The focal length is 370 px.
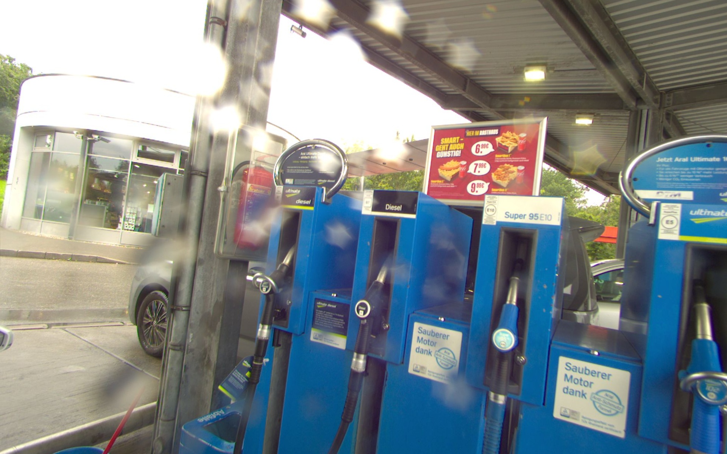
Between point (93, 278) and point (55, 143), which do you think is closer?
point (93, 278)

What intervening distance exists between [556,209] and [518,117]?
0.41 meters

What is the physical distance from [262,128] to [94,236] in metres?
14.1

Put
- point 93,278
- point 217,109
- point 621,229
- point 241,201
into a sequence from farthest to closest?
1. point 93,278
2. point 217,109
3. point 241,201
4. point 621,229

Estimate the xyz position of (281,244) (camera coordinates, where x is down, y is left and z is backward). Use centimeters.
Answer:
(3, 43, -193)

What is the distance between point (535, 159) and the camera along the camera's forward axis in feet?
4.33

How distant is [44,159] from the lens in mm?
14272

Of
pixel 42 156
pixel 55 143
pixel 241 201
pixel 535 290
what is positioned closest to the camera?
pixel 241 201

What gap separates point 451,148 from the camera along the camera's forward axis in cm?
148

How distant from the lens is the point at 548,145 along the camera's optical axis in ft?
3.91

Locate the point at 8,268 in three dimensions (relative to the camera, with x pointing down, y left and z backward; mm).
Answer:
(594, 7092, -7440)

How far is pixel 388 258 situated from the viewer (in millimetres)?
1825

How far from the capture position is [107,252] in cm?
1056

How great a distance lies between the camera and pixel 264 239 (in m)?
1.89

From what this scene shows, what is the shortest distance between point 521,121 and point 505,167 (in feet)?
0.49

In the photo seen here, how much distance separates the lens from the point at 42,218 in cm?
1312

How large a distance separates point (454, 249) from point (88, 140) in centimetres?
1542

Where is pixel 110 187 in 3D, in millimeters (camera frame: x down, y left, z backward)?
(-2305, 12140, -17799)

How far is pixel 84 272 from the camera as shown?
8.12 metres

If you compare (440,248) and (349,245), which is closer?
(440,248)

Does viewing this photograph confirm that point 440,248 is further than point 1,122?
No

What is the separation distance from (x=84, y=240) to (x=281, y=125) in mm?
14342

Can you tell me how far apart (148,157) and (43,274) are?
10.4 meters
